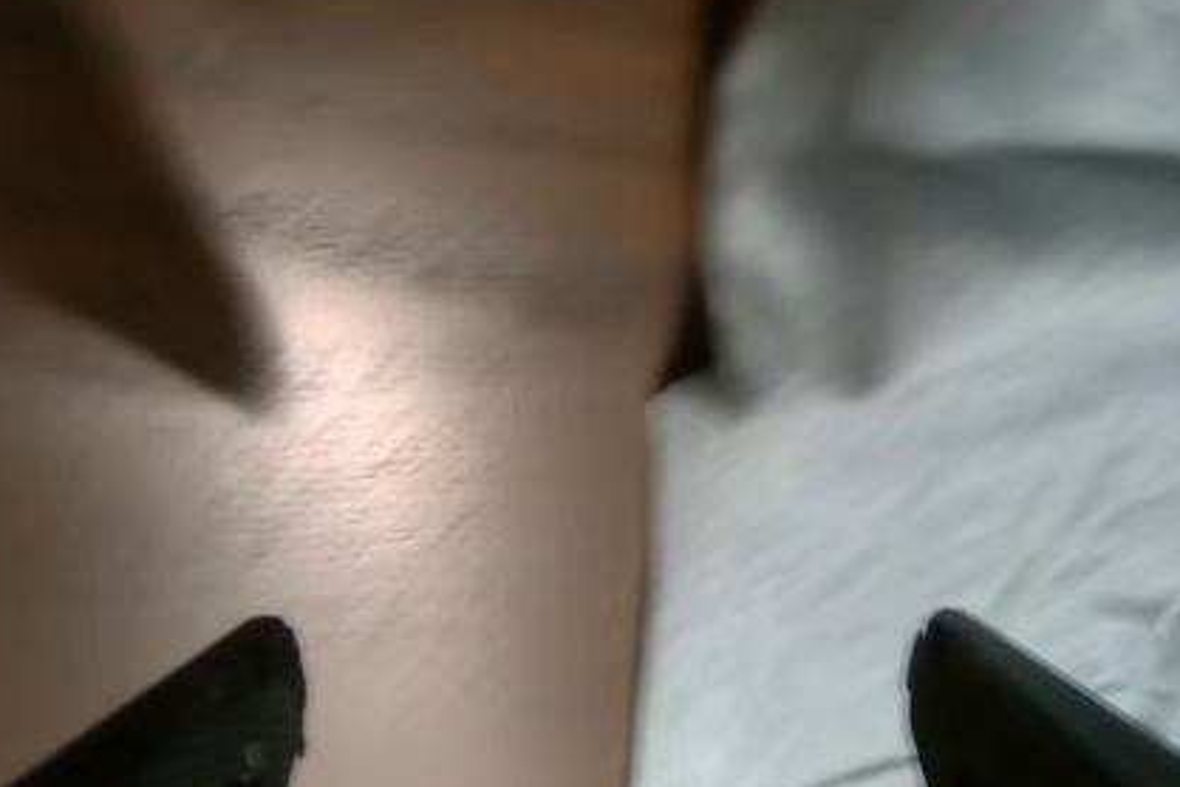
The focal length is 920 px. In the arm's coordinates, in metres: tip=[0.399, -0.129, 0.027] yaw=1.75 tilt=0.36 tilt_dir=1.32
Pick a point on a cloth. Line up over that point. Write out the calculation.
Cloth: pixel (1105, 196)
Where the gripper would land: (516, 446)
Offset right in the image ≈ 0.086 m
Offset up in the image ≈ 0.025 m
Image right, in the arm's axes = (cos(yaw), sin(yaw)) = (cos(1.75), sin(1.75)) = (-0.178, 0.984)
Image up, in the arm's axes = (-sin(yaw), cos(yaw)) = (-0.984, -0.178)
Move = offset right · image right + offset up · image up = 0.086 · (-0.178, 0.984) + 0.025 · (-0.984, -0.178) = (-0.040, 0.080) m
New position = tip + move = (0.399, -0.129) + (-0.040, 0.080) = (0.359, -0.049) m
Distance to move = √((-0.040)² + 0.080²) = 0.089 m
Lined up to begin with (within 0.02 m)? 0.089 ≥ 0.02, so no
